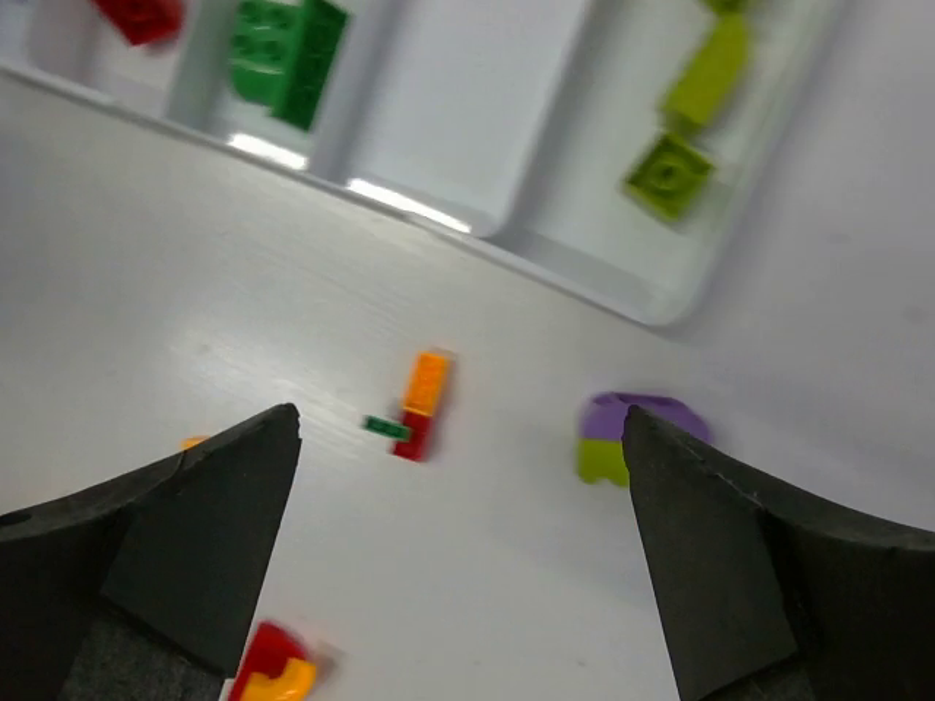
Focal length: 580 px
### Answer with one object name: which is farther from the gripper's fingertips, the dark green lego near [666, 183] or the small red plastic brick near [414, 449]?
The dark green lego.

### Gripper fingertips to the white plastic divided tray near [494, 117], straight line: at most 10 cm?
No.

